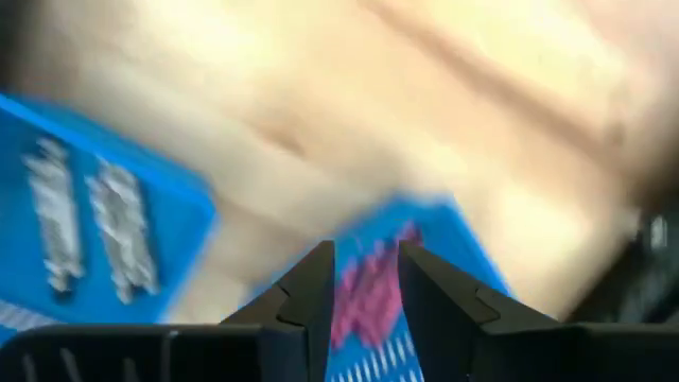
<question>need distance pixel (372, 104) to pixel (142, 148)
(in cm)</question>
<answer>Around 13.0 centimeters.</answer>
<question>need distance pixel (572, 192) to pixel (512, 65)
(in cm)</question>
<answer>Around 9.3 centimeters.</answer>
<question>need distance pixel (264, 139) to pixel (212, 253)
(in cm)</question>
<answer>Around 7.9 centimeters.</answer>
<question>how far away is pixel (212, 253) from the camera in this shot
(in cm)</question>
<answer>21.3 centimeters.</answer>
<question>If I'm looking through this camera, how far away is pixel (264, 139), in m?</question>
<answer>It's about 0.194 meters away.</answer>
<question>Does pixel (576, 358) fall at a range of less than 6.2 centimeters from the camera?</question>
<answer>Yep</answer>
